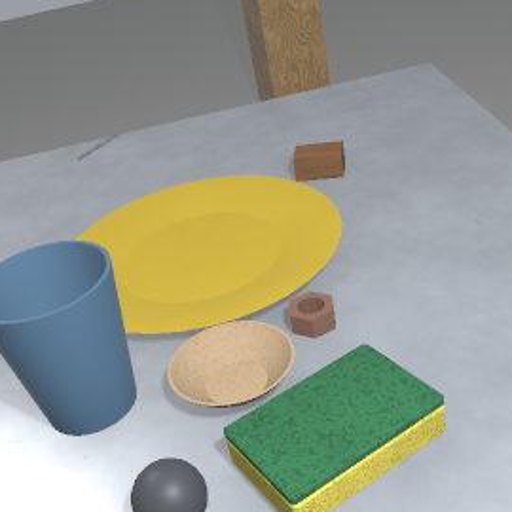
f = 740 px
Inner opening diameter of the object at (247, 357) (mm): 83 millimeters
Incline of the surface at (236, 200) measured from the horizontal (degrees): 15°
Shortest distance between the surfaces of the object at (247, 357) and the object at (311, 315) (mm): 20 millimeters
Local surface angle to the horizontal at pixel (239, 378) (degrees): 0°
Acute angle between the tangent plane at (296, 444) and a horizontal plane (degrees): 0°
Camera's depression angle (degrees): 31°
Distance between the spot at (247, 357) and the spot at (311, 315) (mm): 55 millimeters
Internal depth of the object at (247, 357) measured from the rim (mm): 20 millimeters
